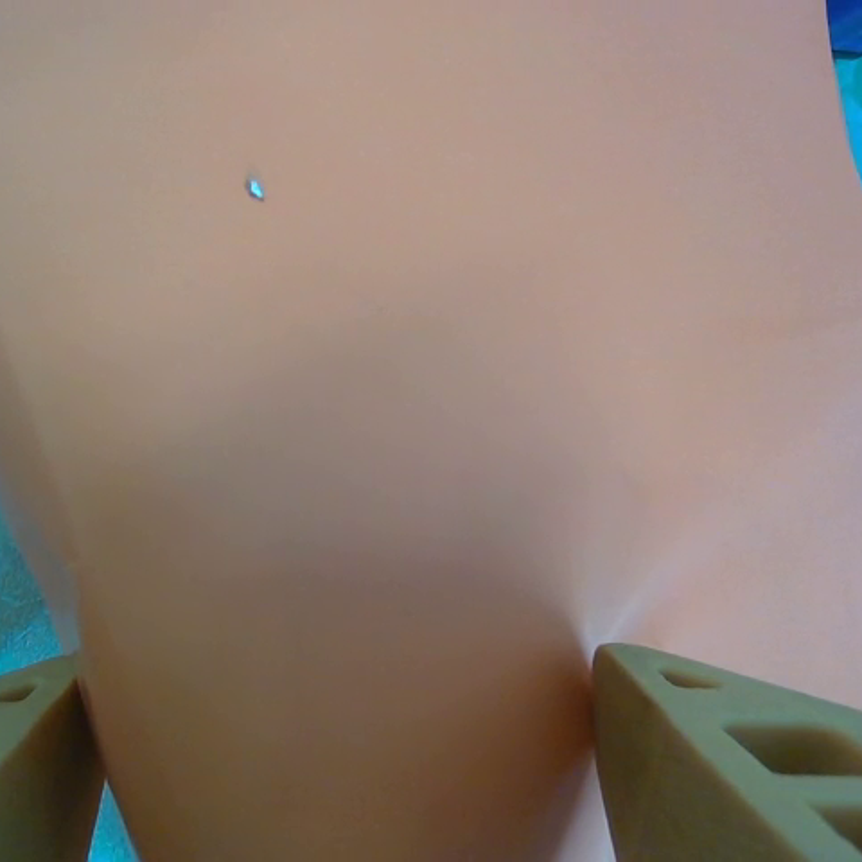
the paper at (361, 360) distance (gripper tips) (inches):
1.7
